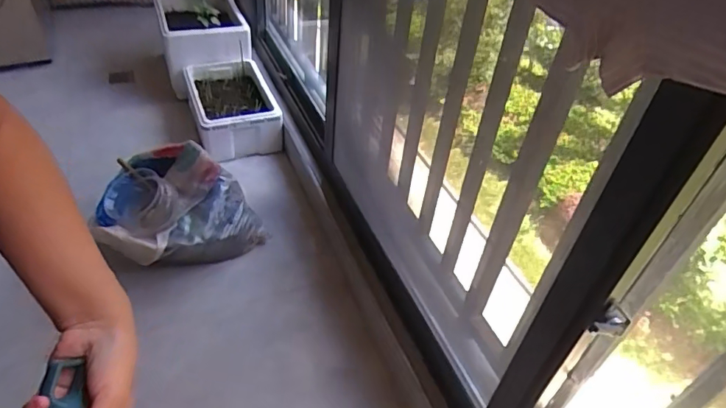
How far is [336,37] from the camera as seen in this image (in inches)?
54.56

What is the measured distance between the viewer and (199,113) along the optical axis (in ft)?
6.03

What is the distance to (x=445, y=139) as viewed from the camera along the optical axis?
50.93 inches

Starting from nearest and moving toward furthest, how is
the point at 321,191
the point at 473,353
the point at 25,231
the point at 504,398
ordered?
the point at 25,231, the point at 504,398, the point at 473,353, the point at 321,191

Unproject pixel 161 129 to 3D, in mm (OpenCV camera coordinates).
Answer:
(-833, -306, 2077)

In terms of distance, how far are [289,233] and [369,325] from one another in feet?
1.47

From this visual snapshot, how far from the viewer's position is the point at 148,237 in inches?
54.12

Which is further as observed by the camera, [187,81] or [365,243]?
[187,81]

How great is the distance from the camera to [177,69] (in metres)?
2.05

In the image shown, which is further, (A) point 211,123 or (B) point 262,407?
(A) point 211,123

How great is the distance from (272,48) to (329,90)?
67.6 cm

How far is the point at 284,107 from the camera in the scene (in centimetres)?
186.5

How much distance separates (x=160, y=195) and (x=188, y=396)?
1.807 feet

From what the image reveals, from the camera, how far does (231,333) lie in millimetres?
1370

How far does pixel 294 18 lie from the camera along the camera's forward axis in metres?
2.16

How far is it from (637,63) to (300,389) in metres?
1.12

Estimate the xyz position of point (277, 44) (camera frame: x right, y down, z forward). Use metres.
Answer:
(-0.377, -0.706, 2.225)

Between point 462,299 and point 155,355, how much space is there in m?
0.78

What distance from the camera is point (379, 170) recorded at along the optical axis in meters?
1.59

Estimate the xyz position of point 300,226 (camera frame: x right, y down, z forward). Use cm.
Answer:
(-21.2, 7.6, 171.0)

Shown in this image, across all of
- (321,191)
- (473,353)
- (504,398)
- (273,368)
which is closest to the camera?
(504,398)

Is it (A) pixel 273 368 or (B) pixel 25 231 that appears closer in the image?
(B) pixel 25 231

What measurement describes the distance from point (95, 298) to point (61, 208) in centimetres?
7.9
